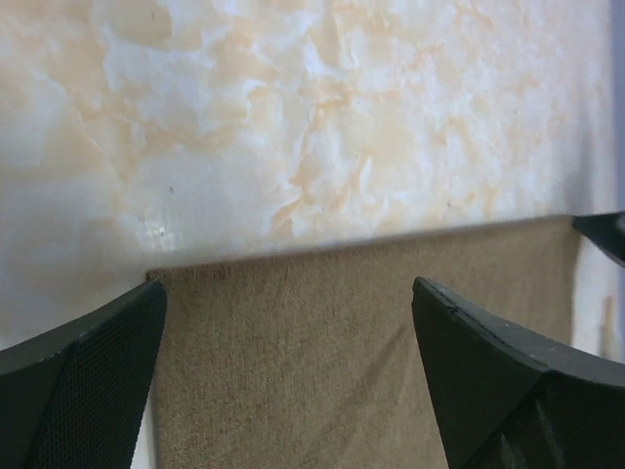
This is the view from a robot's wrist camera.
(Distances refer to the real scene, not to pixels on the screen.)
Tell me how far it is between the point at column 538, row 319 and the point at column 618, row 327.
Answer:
About 33 centimeters
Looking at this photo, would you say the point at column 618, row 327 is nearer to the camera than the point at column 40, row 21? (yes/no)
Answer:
No
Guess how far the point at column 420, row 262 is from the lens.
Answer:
About 28 centimeters
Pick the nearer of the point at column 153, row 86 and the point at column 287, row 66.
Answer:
The point at column 153, row 86
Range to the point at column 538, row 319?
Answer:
About 43 centimeters
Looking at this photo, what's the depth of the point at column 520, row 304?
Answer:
About 40 centimeters
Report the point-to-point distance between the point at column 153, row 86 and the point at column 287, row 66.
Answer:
About 7 centimeters
